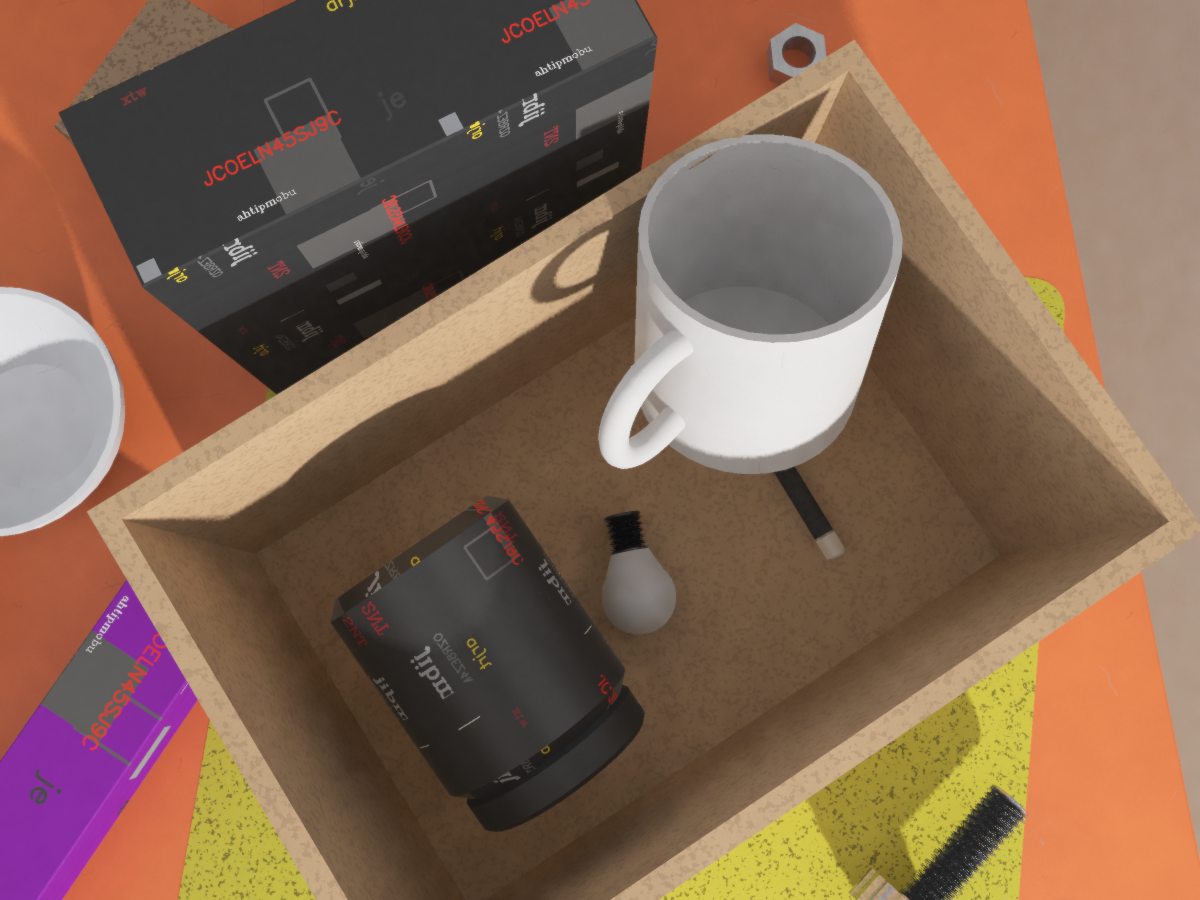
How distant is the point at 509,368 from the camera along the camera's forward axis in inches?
20.97

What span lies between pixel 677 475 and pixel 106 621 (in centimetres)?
25.5

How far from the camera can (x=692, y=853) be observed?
390 millimetres

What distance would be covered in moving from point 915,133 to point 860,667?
0.216 metres

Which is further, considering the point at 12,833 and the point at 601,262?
the point at 12,833

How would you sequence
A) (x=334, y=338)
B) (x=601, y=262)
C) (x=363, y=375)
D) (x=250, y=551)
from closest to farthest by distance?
(x=363, y=375), (x=601, y=262), (x=334, y=338), (x=250, y=551)

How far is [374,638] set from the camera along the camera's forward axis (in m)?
0.446

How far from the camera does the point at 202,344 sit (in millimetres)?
585

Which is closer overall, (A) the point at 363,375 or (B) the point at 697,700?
(A) the point at 363,375

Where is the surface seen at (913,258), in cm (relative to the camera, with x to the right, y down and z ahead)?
(11.7, -7.2, 47.0)

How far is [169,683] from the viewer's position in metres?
0.526

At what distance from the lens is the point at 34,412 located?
0.575 metres

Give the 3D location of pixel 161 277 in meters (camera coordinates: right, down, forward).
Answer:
(-0.131, -0.051, 0.374)

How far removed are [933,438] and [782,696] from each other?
0.439 ft

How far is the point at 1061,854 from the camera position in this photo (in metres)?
0.557

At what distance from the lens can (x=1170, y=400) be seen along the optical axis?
112.0 cm
